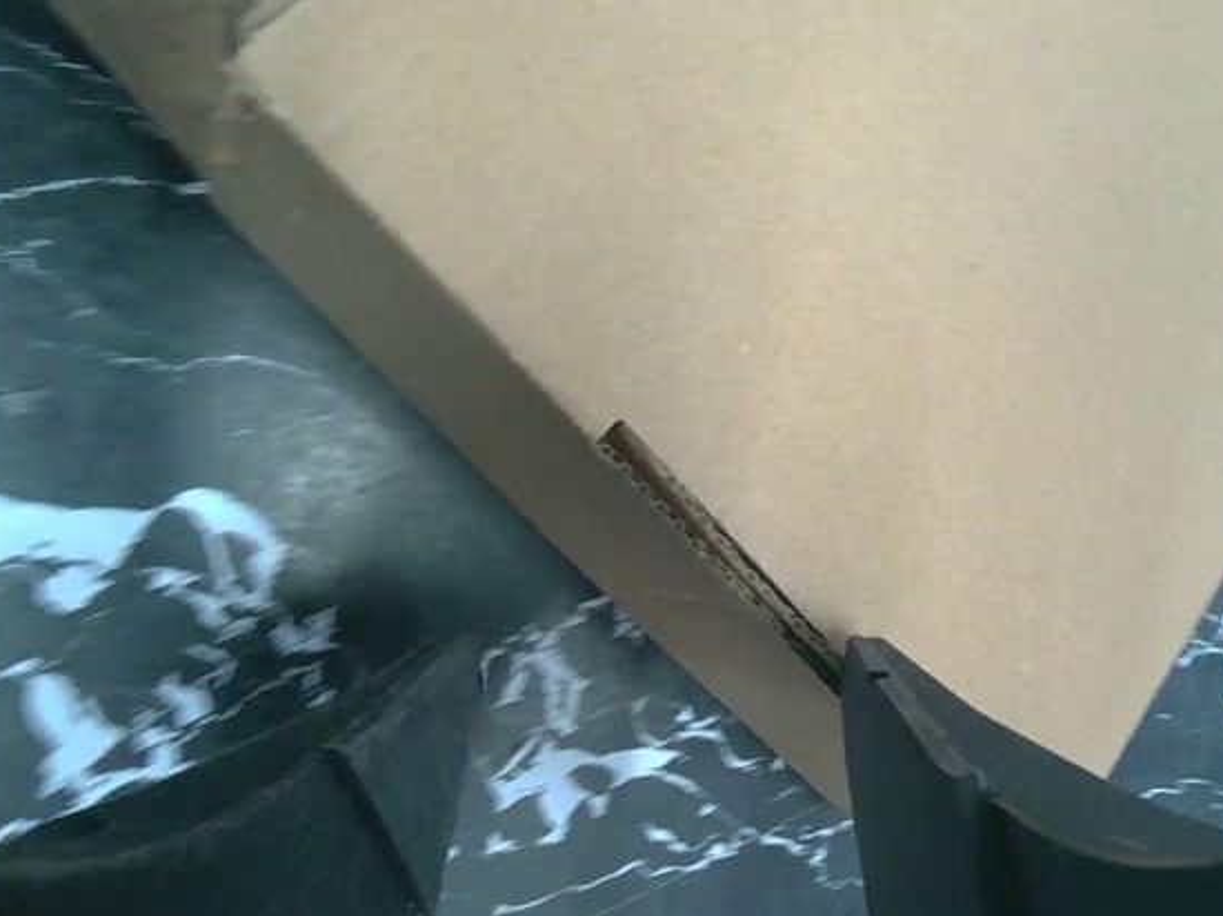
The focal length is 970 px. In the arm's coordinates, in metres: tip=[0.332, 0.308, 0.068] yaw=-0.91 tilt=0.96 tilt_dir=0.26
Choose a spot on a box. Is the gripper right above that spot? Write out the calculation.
Box: pixel (870, 290)
Spot straight below the gripper: (542, 628)
Offset right in the image ≈ 0.029 m
Offset up in the image ≈ 0.056 m
Image right, in the arm's axes = (cos(yaw), sin(yaw)) = (cos(-0.91), sin(-0.91)) = (0.614, -0.790)
Image up, in the arm's axes = (-sin(yaw), cos(yaw)) = (0.790, 0.614)
Move = offset right × image right + offset up × image up = 0.029 × (0.614, -0.790) + 0.056 × (0.790, 0.614) = (0.062, 0.011) m
Target = tip + move = (0.332, 0.308) + (0.062, 0.011) = (0.394, 0.319) m
Length of the move = √(0.062² + 0.011²) = 0.063 m
Lined up (within 0.02 m)? 0.063 ≥ 0.02, so no
